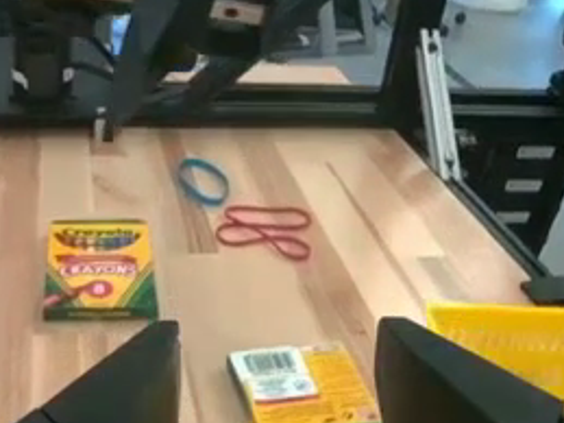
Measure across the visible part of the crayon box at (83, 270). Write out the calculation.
Actual span: about 6.9 cm
Opposite edges: (46, 270), (151, 270)
Span in the image = 151 - 46 = 105 px
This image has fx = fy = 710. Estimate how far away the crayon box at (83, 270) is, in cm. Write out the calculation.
Depth = focal length * actual span / span in the image = 710 * 6.9 / 105 = 46.7 cm
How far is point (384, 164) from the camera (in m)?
0.672
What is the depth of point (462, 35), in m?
3.716
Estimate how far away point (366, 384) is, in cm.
41.4
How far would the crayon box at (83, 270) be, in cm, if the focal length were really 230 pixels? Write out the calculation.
Depth = focal length * actual span / span in the image = 230 * 6.9 / 105 = 15.1 cm
